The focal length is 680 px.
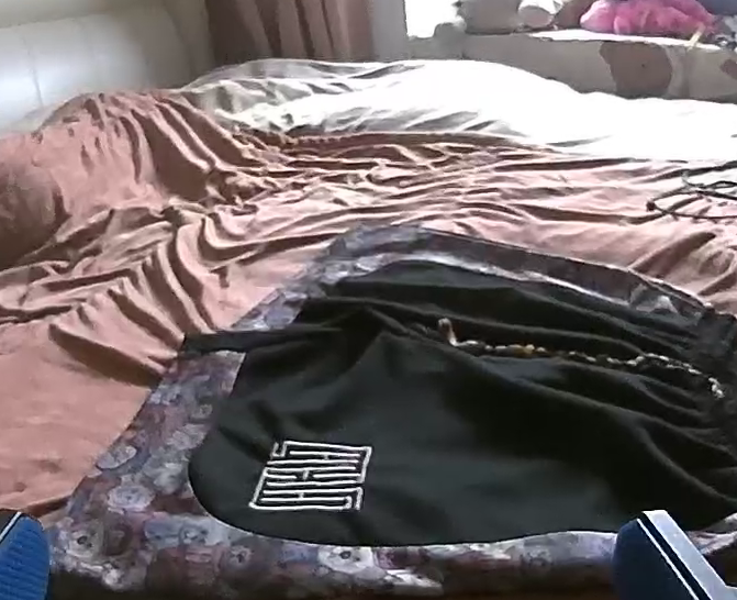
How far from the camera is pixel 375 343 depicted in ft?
1.715

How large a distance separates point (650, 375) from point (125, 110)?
1.026 meters

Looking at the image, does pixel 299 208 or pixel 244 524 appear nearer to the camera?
pixel 244 524

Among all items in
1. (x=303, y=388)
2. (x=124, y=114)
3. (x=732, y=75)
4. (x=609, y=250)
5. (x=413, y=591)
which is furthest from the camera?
(x=732, y=75)

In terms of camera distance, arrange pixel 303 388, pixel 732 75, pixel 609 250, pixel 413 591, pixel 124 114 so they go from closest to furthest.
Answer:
pixel 413 591
pixel 303 388
pixel 609 250
pixel 124 114
pixel 732 75

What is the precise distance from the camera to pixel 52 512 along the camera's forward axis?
0.381 metres

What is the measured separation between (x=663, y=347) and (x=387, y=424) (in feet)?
0.723

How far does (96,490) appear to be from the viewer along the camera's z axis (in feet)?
1.277

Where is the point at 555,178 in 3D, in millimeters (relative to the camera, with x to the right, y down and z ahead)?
(261, -170, 932)

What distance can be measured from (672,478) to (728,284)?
0.372 m

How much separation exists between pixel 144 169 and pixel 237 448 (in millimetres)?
750

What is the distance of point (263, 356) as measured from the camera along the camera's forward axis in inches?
20.61

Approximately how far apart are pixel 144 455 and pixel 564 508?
0.261 m

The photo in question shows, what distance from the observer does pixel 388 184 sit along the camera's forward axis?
958mm

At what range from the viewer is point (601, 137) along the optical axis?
43.83 inches

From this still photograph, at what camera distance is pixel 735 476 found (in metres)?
0.351

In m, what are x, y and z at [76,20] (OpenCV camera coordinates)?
(-0.690, -0.680, 1.456)

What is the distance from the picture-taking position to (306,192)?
3.022ft

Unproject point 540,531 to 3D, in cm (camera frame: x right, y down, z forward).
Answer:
(9.1, 12.0, 34.0)

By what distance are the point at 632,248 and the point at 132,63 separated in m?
1.405

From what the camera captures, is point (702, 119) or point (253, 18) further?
point (253, 18)

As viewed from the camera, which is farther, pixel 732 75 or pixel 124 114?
pixel 732 75

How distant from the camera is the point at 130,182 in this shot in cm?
102.5
